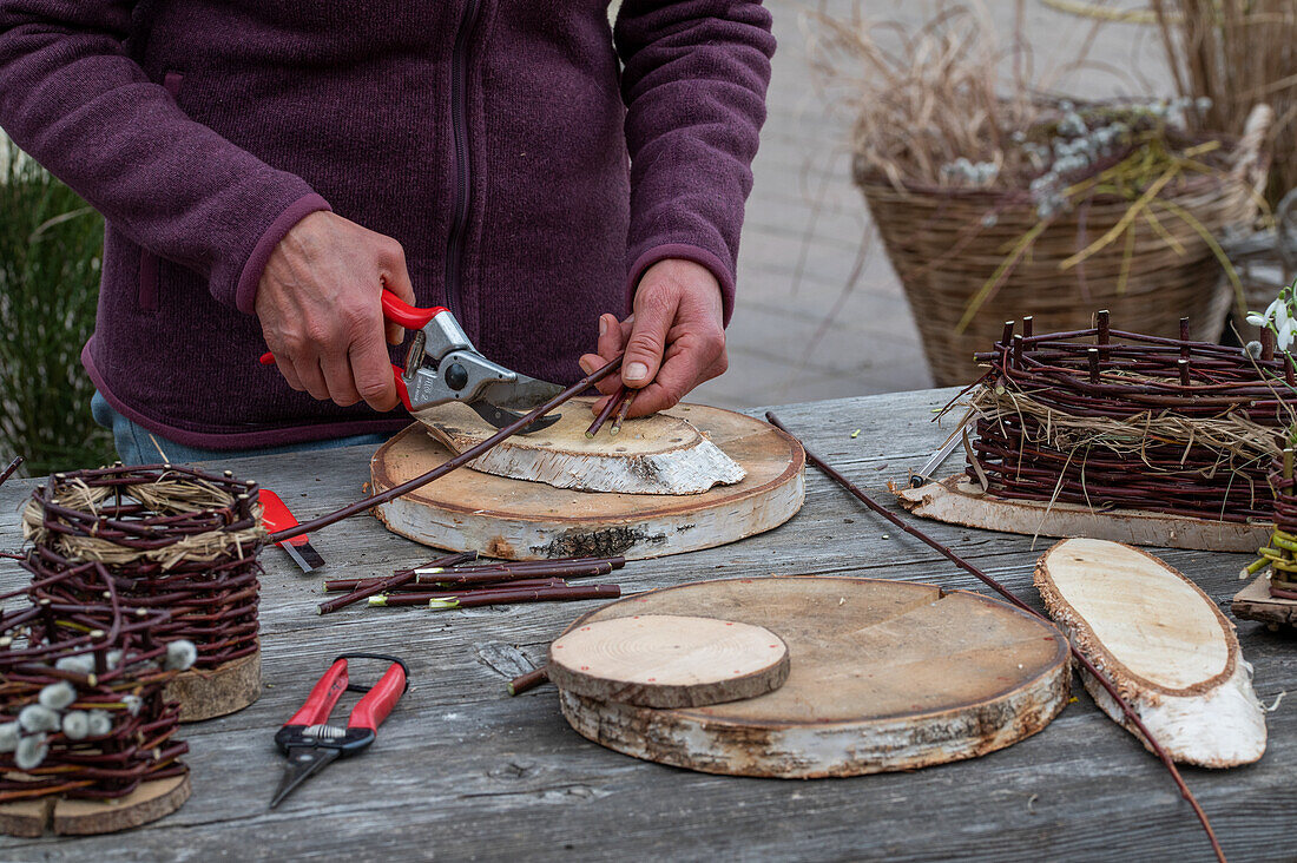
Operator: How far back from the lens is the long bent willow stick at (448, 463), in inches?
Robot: Somewhere near 49.7 inches.
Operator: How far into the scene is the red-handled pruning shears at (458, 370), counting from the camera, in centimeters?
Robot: Looks like 133.0 centimeters.
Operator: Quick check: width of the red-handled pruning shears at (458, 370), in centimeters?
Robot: Around 6.3 centimeters across.
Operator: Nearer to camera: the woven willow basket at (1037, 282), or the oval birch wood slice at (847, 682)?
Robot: The oval birch wood slice is nearer the lens.
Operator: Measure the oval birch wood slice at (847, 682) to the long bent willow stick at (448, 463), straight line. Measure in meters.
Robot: They're about 0.359 meters apart.
